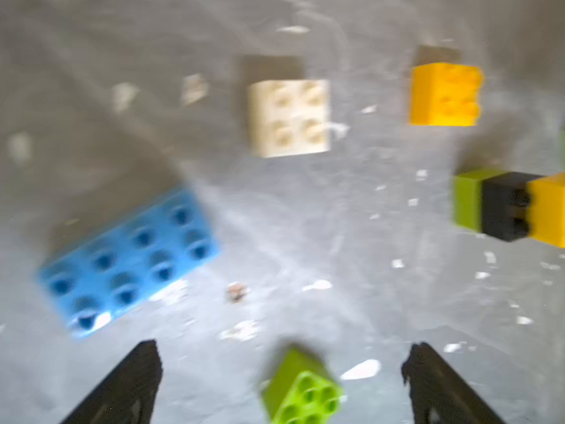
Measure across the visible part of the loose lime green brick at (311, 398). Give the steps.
Real span ≈ 3.9 cm
Edge pixels: (269, 378), (336, 411)
Apparent span = √((336 − 269)² + (411 − 378)²) = 75 px
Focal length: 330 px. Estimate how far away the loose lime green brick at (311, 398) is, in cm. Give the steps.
Depth = focal length × real span ÷ apparent span = 330 × 3.9 ÷ 75 = 17.2 cm
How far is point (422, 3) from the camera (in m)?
0.19
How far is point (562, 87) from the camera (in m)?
0.24
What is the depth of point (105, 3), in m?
0.13
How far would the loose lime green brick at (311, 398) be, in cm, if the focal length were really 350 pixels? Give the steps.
Depth = focal length × real span ÷ apparent span = 350 × 3.9 ÷ 75 = 18.2 cm
